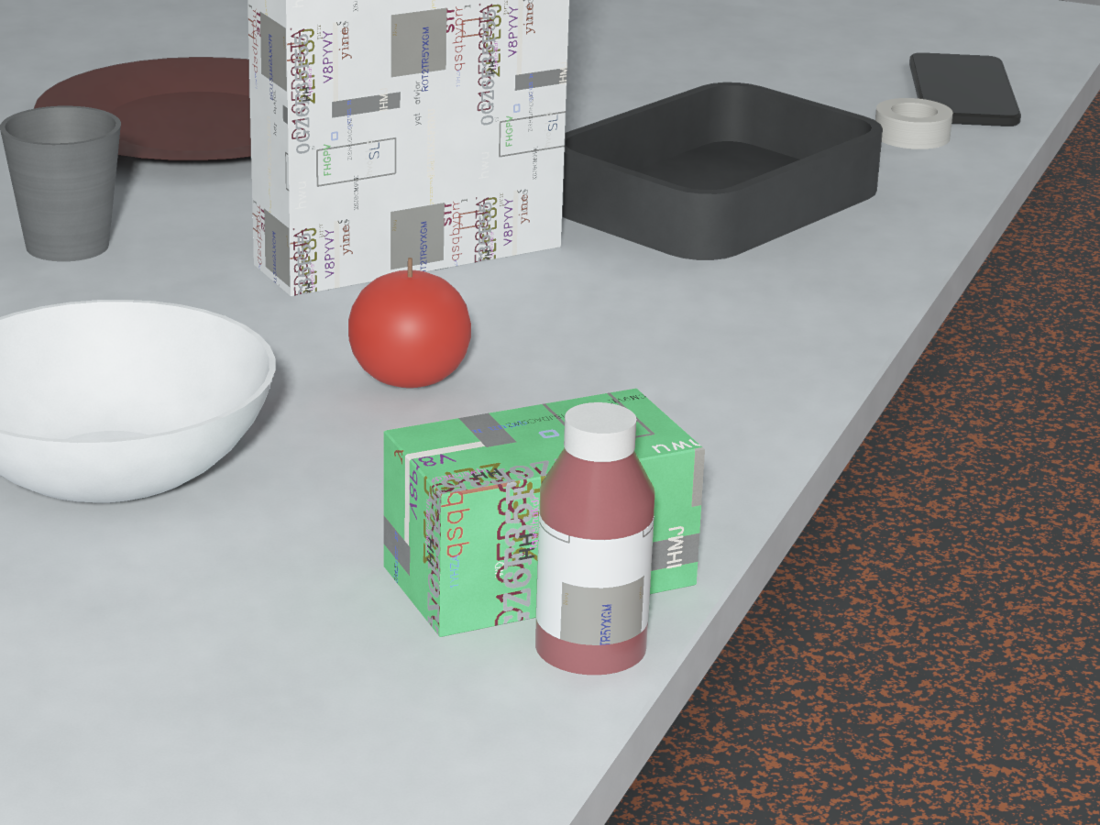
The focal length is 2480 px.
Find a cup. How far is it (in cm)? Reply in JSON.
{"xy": [63, 179], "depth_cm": 143.4}
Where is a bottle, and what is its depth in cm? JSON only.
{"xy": [595, 546], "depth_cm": 103.7}
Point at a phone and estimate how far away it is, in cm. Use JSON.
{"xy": [966, 87], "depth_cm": 179.0}
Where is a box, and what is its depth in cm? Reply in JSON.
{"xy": [492, 507], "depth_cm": 107.1}
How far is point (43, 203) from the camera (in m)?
1.443
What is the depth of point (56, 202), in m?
1.442
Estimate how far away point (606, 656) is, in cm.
106.1
